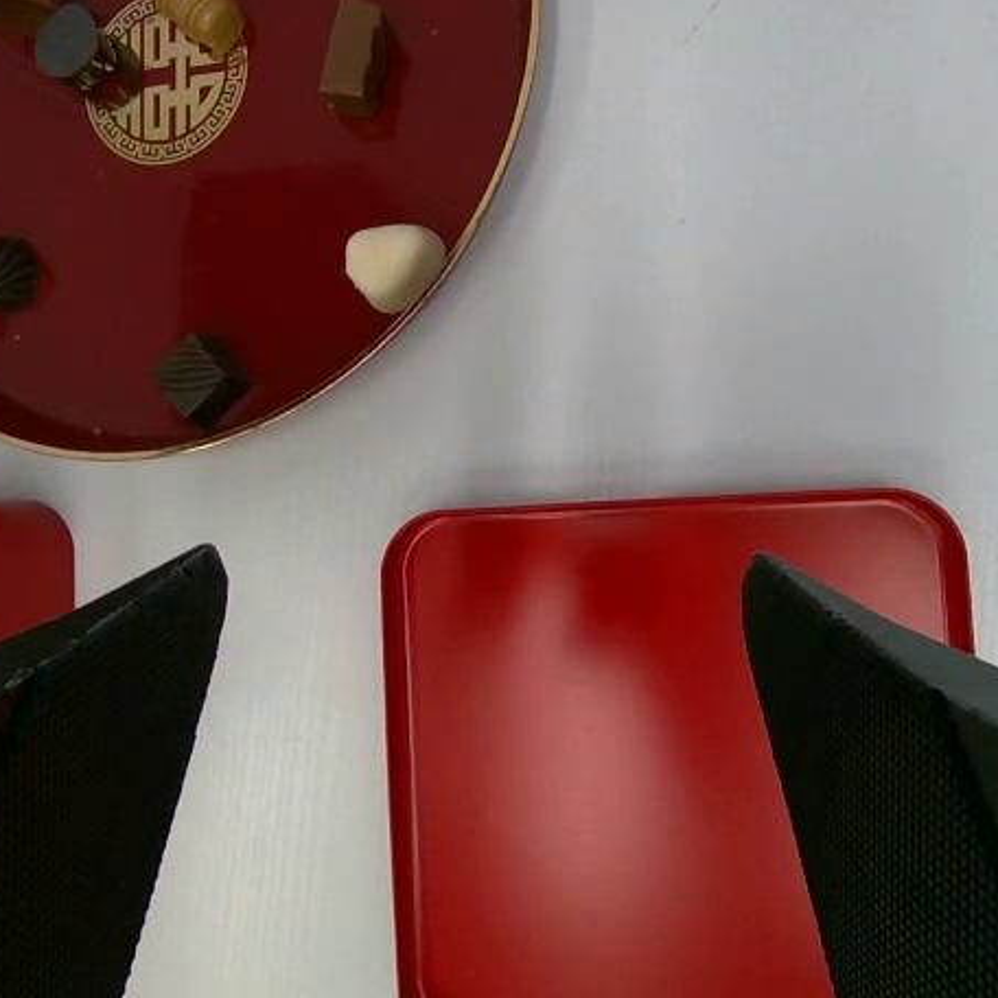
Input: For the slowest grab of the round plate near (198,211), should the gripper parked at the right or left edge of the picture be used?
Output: right
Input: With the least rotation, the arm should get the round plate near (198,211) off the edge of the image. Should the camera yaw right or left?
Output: right
